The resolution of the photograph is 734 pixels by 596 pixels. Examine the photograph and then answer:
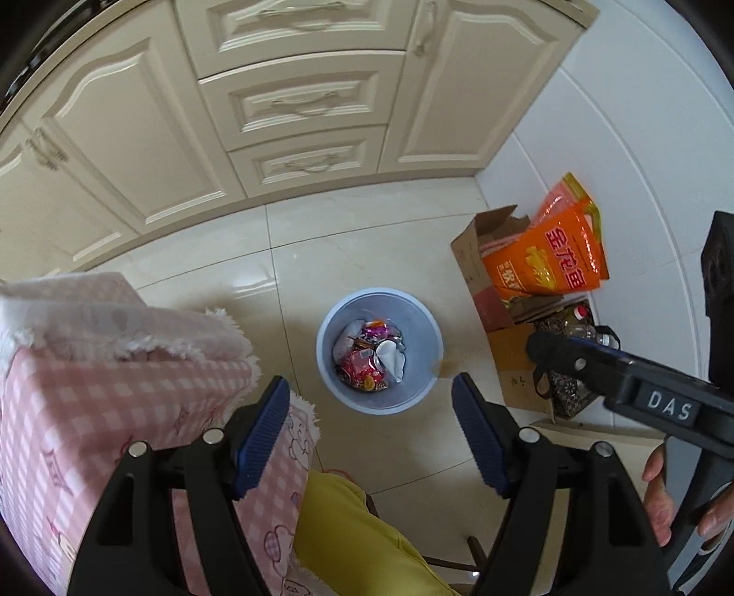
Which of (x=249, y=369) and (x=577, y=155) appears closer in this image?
(x=249, y=369)

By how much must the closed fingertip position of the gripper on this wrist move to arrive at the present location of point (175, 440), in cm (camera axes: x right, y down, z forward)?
(-16.1, 7.6, 4.3)

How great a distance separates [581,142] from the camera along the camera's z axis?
17.90 inches

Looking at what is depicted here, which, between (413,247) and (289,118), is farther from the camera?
(413,247)

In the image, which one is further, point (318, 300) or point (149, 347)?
point (318, 300)

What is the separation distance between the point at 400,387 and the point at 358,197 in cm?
61.1

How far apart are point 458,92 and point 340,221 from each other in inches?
20.83

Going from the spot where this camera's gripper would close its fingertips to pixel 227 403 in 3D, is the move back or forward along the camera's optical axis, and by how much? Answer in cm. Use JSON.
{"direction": "forward", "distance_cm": 15.9}

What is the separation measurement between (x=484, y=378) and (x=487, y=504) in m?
0.46

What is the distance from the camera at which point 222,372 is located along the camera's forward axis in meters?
0.28

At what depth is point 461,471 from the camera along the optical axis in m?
0.75

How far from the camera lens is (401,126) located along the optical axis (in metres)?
0.62

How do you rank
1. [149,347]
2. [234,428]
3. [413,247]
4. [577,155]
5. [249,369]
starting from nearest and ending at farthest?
[234,428], [149,347], [249,369], [577,155], [413,247]

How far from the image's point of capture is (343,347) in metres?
0.73

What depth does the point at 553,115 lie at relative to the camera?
0.49m

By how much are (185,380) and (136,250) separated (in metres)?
0.93

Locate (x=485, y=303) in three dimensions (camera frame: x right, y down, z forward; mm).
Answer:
(335, -10, 768)

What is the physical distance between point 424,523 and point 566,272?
0.85m

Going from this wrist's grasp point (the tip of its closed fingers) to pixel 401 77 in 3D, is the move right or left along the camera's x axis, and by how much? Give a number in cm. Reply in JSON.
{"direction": "right", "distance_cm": 7.0}

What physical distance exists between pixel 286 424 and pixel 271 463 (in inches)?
3.09

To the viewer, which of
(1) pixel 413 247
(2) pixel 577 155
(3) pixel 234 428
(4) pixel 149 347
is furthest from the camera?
(1) pixel 413 247

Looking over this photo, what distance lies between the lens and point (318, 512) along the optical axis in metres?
0.26

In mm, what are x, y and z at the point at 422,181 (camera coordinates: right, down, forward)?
(191, -449, 931)

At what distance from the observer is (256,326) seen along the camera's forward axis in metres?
0.77

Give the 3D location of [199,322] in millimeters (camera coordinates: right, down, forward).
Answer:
(-207, 19, 300)

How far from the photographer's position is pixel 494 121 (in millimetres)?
633

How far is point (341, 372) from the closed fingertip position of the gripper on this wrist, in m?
0.61
